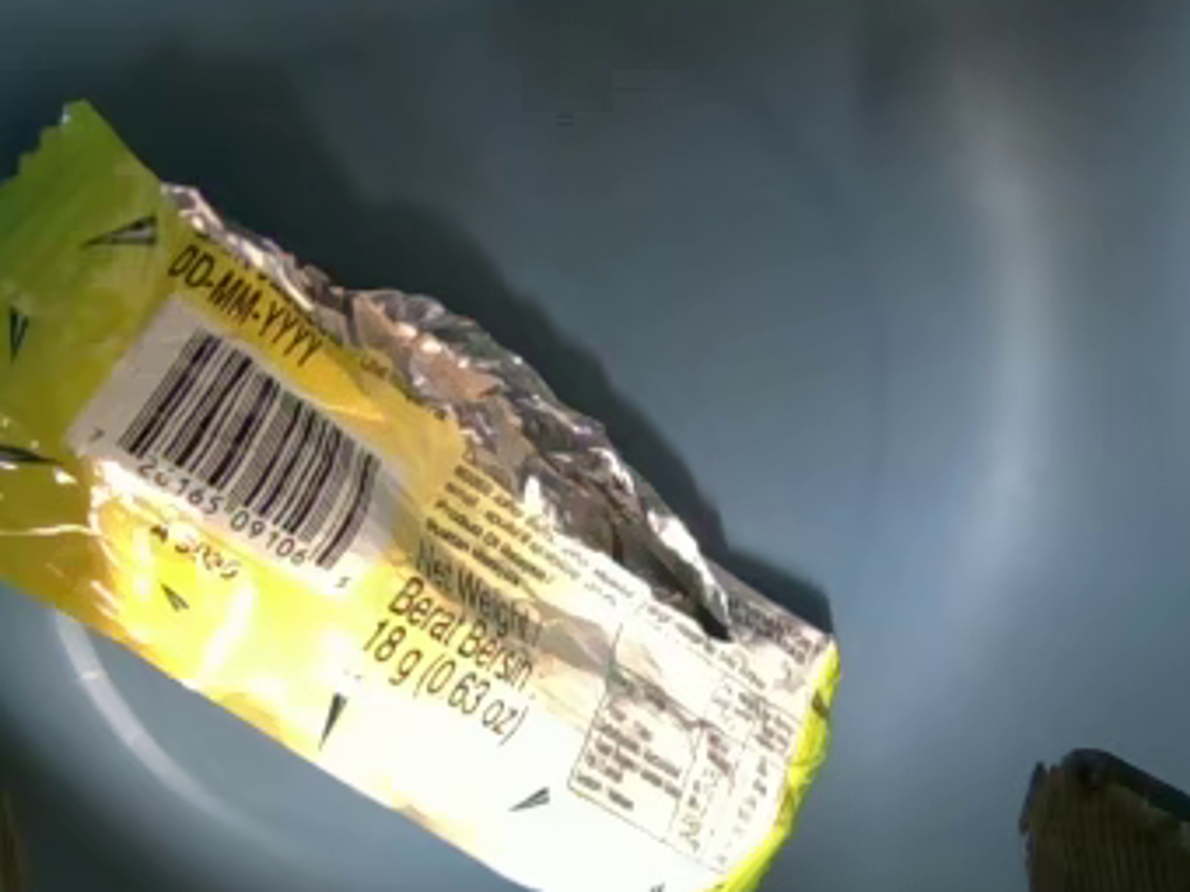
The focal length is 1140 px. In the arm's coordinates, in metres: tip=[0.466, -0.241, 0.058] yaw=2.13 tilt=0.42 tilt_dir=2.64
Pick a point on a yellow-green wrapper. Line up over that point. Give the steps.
Yellow-green wrapper: at (323, 617)
Where the gripper would land: (409, 671)
Offset right in the picture ≈ -0.009 m
Offset up in the picture ≈ 0.008 m
Picture right, in the arm's axes = (cos(yaw), sin(yaw)) = (cos(2.13), sin(2.13)) = (-0.531, 0.848)
Picture up, in the arm's axes = (-sin(yaw), cos(yaw)) = (-0.848, -0.531)
Move = offset right × picture right + offset up × picture up = -0.009 × (-0.531, 0.848) + 0.008 × (-0.848, -0.531) = (-0.002, -0.012) m
Goal = tip + move = (0.466, -0.241) + (-0.002, -0.012) = (0.464, -0.253) m
Distance to move = √((-0.002)² + (-0.012)²) = 0.012 m
Lined up already (within 0.02 m)? 0.012 < 0.02, so yes
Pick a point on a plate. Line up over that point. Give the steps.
Plate: at (960, 201)
Where the gripper would land: (409, 671)
Offset right in the picture ≈ 0.083 m
Offset up in the picture ≈ 0.047 m
Picture right, in the arm's axes = (cos(yaw), sin(yaw)) = (cos(2.13), sin(2.13)) = (-0.531, 0.848)
Picture up, in the arm's axes = (-sin(yaw), cos(yaw)) = (-0.848, -0.531)
Move = offset right × picture right + offset up × picture up = 0.083 × (-0.531, 0.848) + 0.047 × (-0.848, -0.531) = (-0.084, 0.045) m
Goal = tip + move = (0.466, -0.241) + (-0.084, 0.045) = (0.382, -0.196) m
Distance to move = √((-0.084)² + 0.045²) = 0.095 m
Lined up already (within 0.02 m)? 0.095 ≥ 0.02, so no
